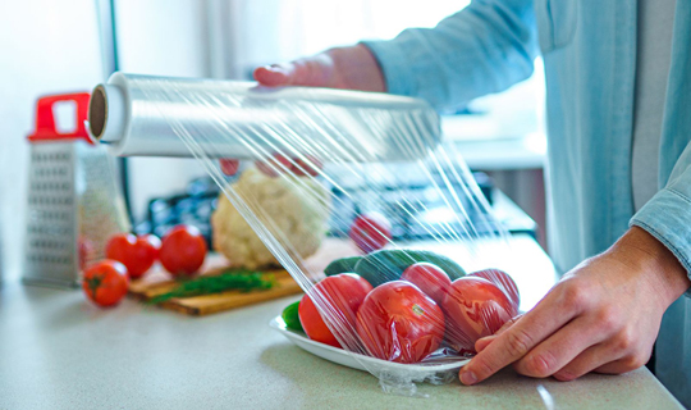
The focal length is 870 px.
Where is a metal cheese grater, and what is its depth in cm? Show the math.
Position in the image: (69, 197)
Edge pixels: (67, 285), (69, 95)
Apparent size = √((69 - 67)² + (285 - 95)²) = 190 px
Real size ≈ 25.1 cm
Distance = focal length × real size / apparent size = 870 × 25.1 / 190 = 114.9 cm
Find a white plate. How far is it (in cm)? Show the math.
Position in the image: (364, 360)
Edge pixels: (269, 324), (458, 368)
Apparent size = √((458 - 269)² + (368 - 324)²) = 194 px
Real size ≈ 15.8 cm
Distance = focal length × real size / apparent size = 870 × 15.8 / 194 = 70.9 cm
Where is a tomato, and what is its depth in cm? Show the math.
Position in the image: (399, 323)
Edge pixels: (360, 308), (443, 338)
Apparent size = √((443 - 360)² + (338 - 308)²) = 88 px
Real size ≈ 7.1 cm
Distance = focal length × real size / apparent size = 870 × 7.1 / 88 = 70.2 cm
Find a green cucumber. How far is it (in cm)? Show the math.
Position in the image: (401, 263)
Edge pixels: (356, 267), (460, 265)
Apparent size = √((460 - 356)² + (267 - 265)²) = 104 px
Real size ≈ 9.0 cm
Distance = focal length × real size / apparent size = 870 × 9.0 / 104 = 75.3 cm
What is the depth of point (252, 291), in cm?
103.3
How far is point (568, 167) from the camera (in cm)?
97.8
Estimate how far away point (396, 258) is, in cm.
76.1
